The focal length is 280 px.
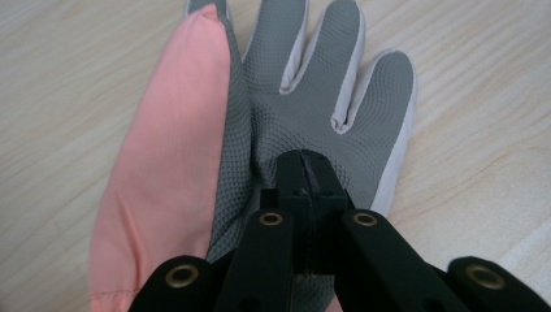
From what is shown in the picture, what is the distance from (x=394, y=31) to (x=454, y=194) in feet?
0.315

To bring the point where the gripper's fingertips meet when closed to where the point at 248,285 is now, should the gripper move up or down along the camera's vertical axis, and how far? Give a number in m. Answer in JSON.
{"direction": "down", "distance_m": 0.016}

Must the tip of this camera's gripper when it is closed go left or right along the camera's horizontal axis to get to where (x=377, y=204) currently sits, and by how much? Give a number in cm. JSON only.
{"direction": "right", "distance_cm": 2.6}

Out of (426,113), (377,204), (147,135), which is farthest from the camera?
(426,113)

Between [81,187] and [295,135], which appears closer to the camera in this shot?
[295,135]

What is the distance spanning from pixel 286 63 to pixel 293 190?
86 mm

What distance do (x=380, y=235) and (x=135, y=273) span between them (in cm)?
8.9

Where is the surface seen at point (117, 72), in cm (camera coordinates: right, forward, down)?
(-9.6, 17.1, -5.1)

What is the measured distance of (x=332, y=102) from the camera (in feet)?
0.421

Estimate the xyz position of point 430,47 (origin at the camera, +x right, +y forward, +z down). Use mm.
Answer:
(86, 155, -60)

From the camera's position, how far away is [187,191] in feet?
0.355

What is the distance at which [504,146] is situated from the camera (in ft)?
0.433

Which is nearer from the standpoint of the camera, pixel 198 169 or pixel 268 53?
pixel 198 169

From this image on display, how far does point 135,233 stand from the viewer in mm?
109

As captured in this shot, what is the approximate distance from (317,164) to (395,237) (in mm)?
38

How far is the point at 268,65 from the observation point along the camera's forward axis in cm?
14.6

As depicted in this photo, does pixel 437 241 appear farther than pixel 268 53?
No

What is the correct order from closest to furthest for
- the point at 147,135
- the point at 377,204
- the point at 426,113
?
the point at 377,204 < the point at 147,135 < the point at 426,113

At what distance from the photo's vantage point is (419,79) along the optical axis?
0.149 m

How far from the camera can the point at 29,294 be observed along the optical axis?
0.130 meters

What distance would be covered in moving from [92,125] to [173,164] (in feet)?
0.267

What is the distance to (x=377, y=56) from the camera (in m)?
0.138

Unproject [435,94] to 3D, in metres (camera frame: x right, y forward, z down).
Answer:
(0.083, 0.145, -0.032)

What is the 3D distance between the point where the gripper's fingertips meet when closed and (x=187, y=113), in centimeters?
5.2

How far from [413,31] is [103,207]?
0.598ft

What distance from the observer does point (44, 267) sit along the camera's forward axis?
13.4cm

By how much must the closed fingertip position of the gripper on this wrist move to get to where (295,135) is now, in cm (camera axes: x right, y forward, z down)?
(-0.1, 0.3, -1.6)
